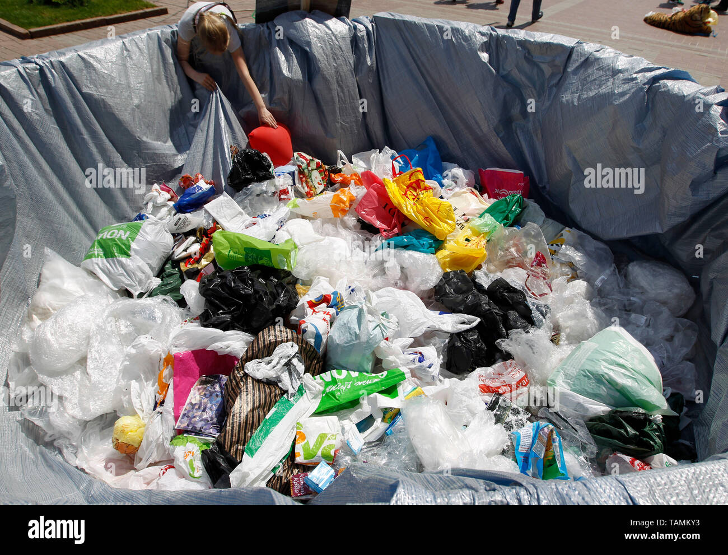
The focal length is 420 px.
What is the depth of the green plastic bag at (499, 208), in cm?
323.6
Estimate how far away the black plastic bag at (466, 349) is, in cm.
241.6
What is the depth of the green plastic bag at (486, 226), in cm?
304.9
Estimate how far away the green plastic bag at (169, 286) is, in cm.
268.6
